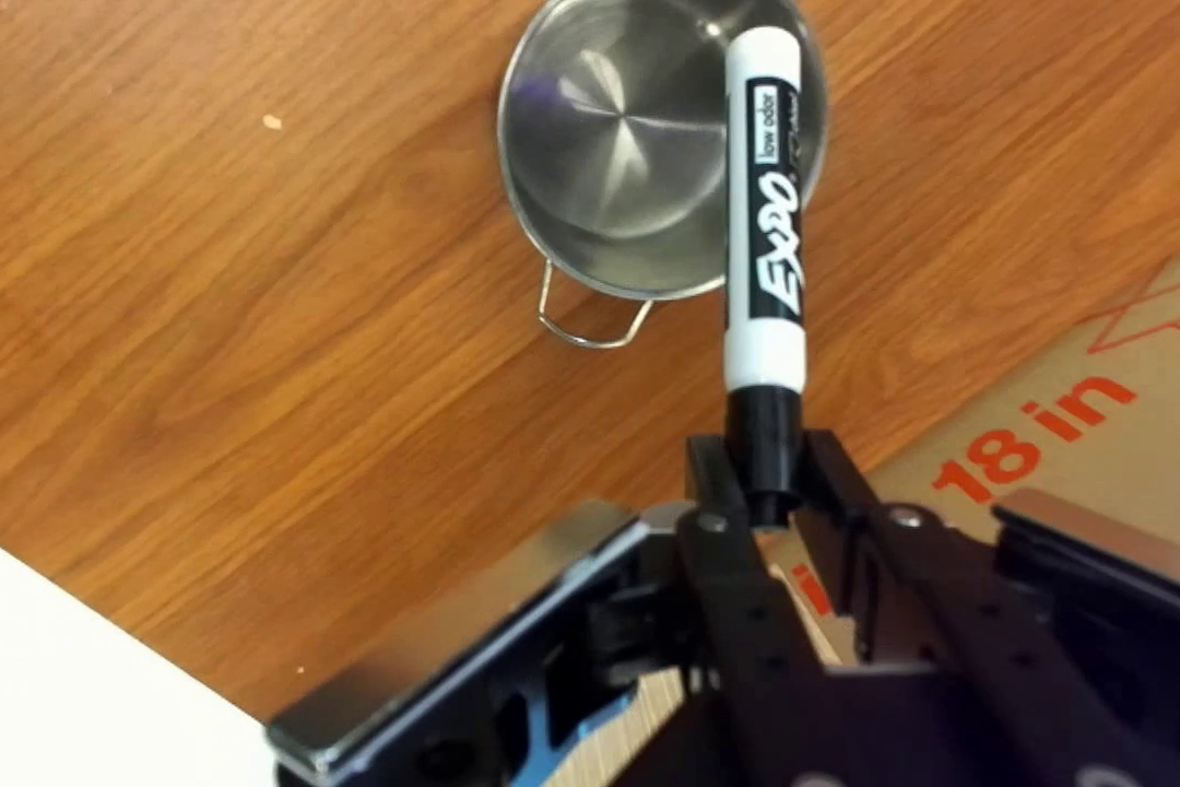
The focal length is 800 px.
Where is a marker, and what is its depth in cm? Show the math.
Location: (766, 340)
Edge pixels: (727, 277), (802, 277)
Span in pixels = 802 - 727 = 75 px
Real span ≈ 1.6 cm
Distance = focal length × real span / span in pixels = 800 × 1.6 / 75 = 17.1 cm
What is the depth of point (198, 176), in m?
0.268
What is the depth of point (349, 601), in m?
0.343
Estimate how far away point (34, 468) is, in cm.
29.6
